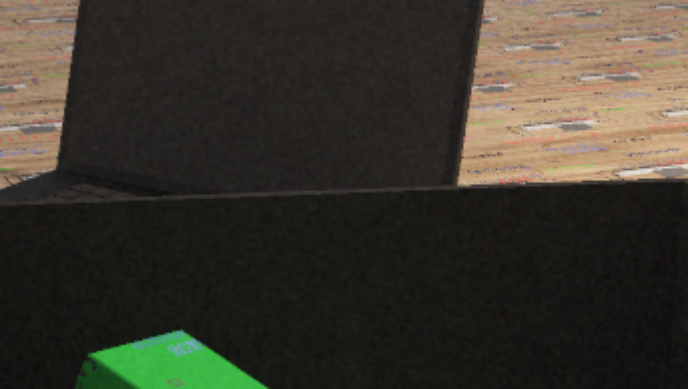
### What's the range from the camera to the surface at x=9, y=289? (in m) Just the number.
0.76

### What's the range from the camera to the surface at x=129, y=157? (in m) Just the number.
1.32

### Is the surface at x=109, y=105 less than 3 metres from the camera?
yes

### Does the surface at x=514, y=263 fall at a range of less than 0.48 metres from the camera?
no

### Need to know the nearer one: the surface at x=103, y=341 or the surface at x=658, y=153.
surface at x=103, y=341

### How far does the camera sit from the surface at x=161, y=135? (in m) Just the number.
1.30

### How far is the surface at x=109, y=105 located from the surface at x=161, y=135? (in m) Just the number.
0.06

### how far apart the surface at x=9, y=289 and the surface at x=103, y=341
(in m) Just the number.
0.05

